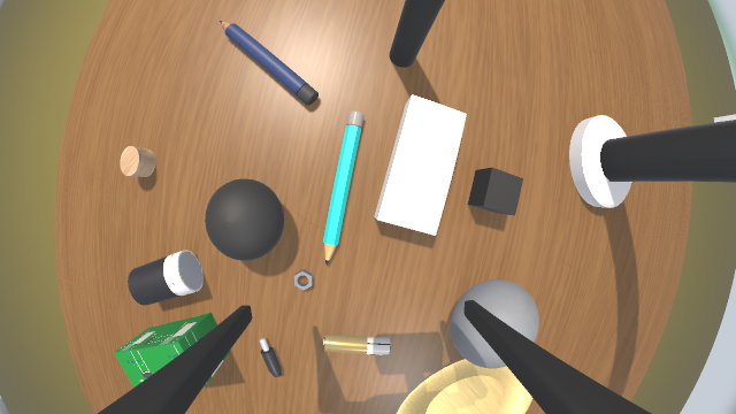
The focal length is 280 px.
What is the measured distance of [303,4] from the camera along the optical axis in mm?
192

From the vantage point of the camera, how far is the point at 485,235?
211mm

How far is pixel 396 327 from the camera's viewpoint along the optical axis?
8.26 inches

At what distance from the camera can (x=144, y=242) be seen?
19.3 cm

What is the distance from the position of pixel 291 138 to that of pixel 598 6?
408 mm

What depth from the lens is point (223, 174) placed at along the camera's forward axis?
0.641 ft

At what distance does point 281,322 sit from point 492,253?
0.178 metres

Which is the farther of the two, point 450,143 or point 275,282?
point 275,282

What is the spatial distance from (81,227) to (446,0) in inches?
16.67

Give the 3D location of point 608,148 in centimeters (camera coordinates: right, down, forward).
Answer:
(21.5, -5.2, 18.4)

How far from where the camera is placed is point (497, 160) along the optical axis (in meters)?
0.208

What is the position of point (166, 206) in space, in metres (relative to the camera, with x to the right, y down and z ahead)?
(-0.167, 0.000, 0.193)

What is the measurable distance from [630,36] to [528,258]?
356 mm

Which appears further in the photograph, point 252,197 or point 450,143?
point 450,143

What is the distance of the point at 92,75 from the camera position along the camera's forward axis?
0.178 meters

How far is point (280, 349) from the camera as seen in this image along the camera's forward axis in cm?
20.5

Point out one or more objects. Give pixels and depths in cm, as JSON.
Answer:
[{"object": "pencil", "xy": [342, 183], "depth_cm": 19.1}, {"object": "block", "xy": [421, 166], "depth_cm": 17.8}, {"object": "ball", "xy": [244, 220], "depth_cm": 14.8}, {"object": "plug", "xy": [270, 359], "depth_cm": 19.4}, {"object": "battery", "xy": [357, 344], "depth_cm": 19.5}, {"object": "nut", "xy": [301, 284], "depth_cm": 20.0}]

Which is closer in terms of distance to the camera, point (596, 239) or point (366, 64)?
point (366, 64)
